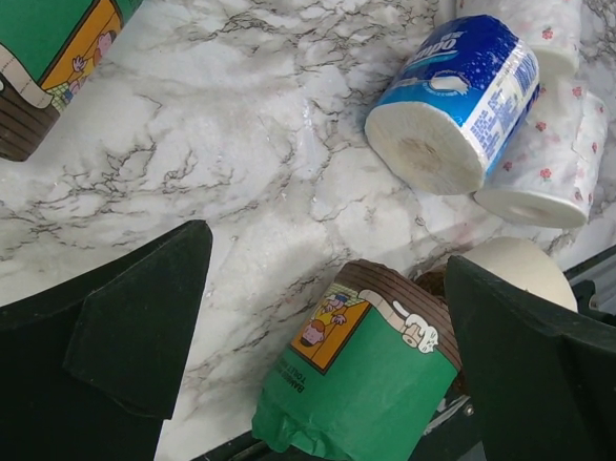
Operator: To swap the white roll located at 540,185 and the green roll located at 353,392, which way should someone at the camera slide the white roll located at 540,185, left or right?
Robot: Left
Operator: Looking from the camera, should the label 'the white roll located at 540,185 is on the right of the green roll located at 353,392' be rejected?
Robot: No
